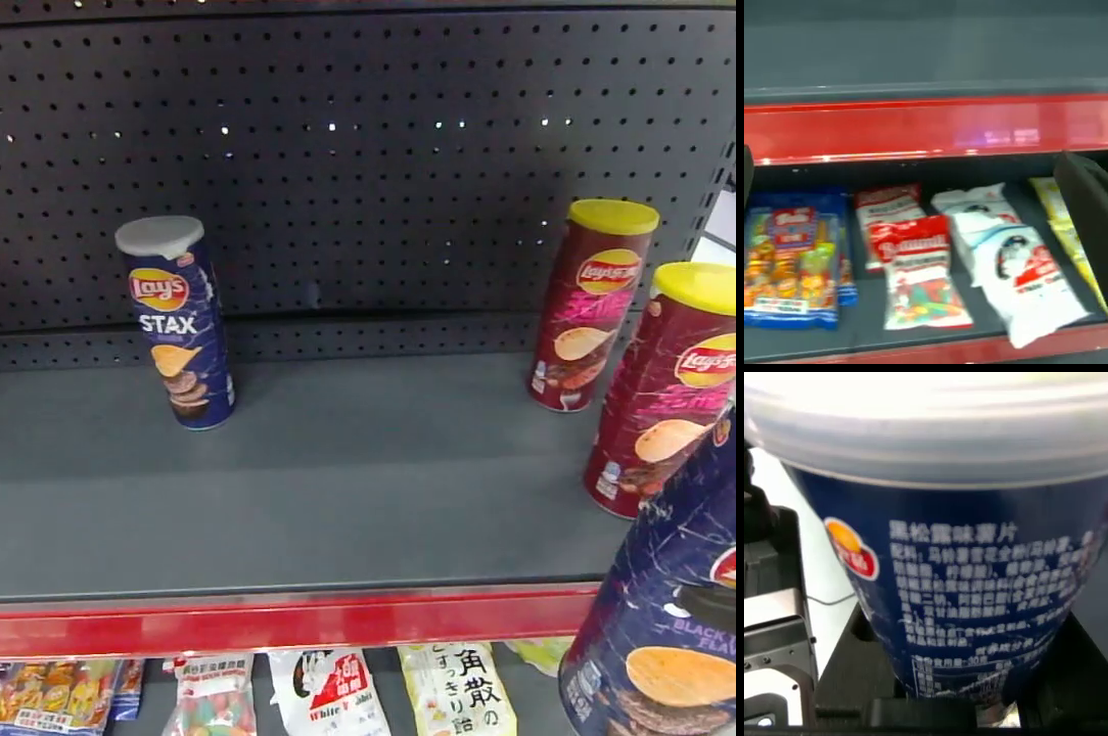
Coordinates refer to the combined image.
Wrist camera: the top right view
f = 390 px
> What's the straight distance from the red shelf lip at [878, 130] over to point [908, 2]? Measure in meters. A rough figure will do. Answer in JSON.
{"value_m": 0.17}
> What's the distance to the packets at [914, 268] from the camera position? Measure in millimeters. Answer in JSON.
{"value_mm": 582}
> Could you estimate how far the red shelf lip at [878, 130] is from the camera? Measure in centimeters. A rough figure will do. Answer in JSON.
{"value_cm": 26}
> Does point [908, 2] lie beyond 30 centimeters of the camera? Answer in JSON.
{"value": true}
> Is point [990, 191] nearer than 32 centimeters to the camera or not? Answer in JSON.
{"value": false}
